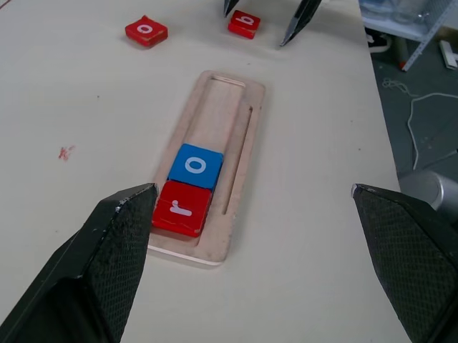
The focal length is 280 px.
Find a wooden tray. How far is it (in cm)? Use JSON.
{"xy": [220, 117], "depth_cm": 22.9}
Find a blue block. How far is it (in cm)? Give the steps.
Pixel: (196, 167)
Endpoints: (174, 160), (218, 172)
Span in the image = √((218 − 174)² + (172 − 160)²) = 46 px
Actual span ≈ 3.2 cm
Depth = focal length × actual span / span in the image = 280 × 3.2 / 46 = 19.5 cm
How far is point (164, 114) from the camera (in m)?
0.227
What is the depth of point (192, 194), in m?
0.185
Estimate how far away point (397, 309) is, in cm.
7.7
